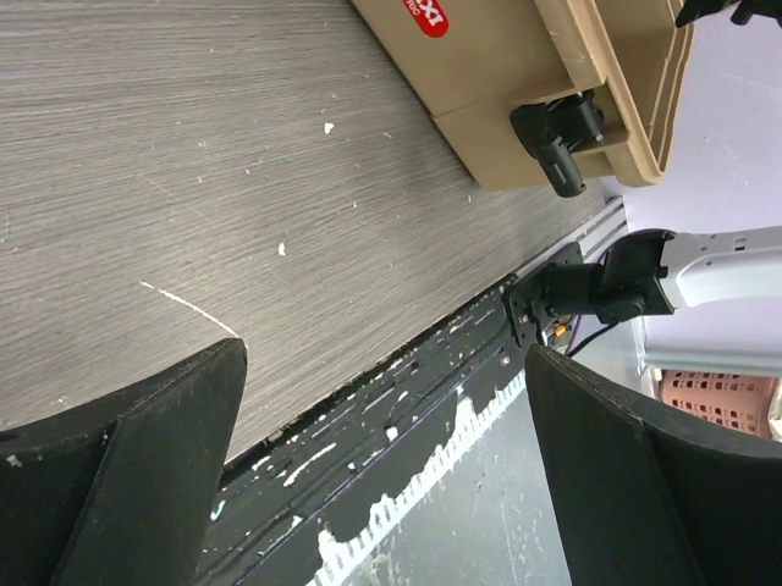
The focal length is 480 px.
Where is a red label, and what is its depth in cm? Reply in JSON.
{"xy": [438, 29], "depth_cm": 36.0}
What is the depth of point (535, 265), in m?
0.589
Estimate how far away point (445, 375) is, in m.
0.464
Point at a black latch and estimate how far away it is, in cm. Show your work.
Pixel: (557, 121)
Edge pixels: (552, 101), (575, 195)
Span in pixels = √((575 - 552)² + (195 - 101)²) = 97 px
Physical span ≈ 7.3 cm
Distance = focal length × physical span / span in pixels = 480 × 7.3 / 97 = 36.1 cm
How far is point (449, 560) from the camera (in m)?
0.455
